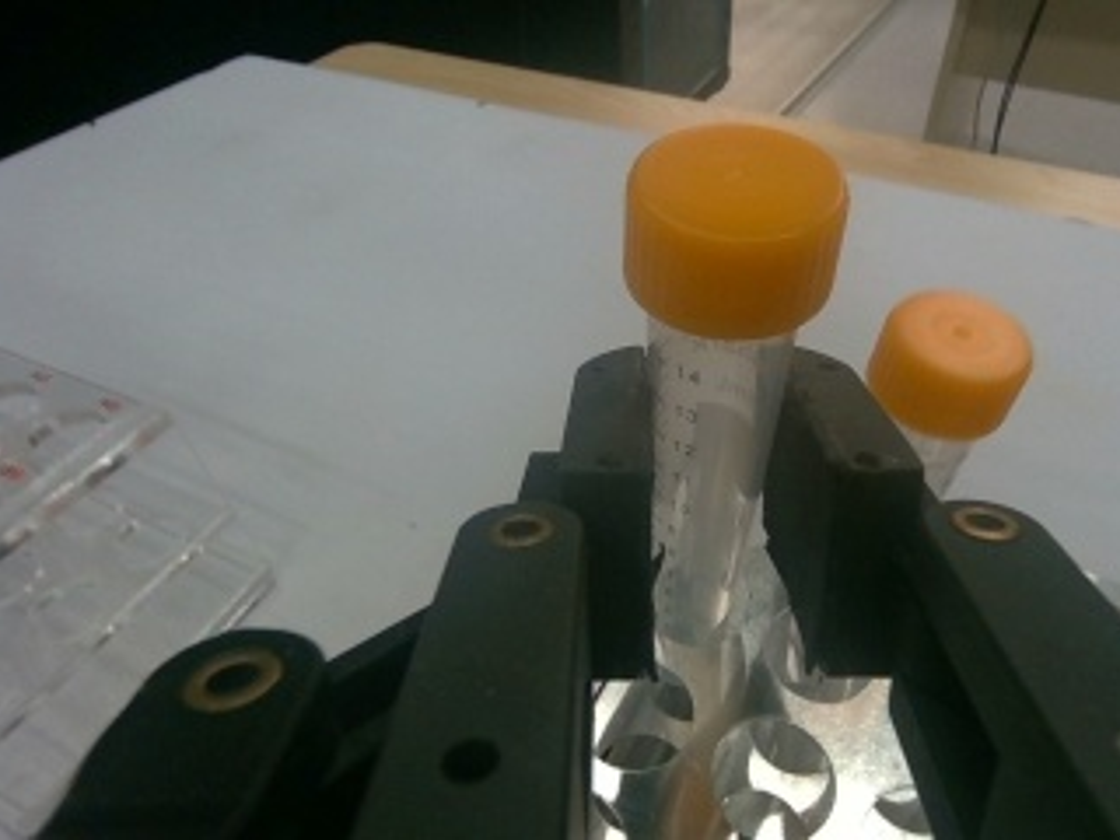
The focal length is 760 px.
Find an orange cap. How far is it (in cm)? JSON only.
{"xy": [736, 225], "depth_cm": 5.7}
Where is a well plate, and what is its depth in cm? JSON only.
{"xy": [33, 509], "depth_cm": 15.6}
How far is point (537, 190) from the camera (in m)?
0.390
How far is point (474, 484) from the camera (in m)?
0.251
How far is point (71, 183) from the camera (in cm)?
39.9
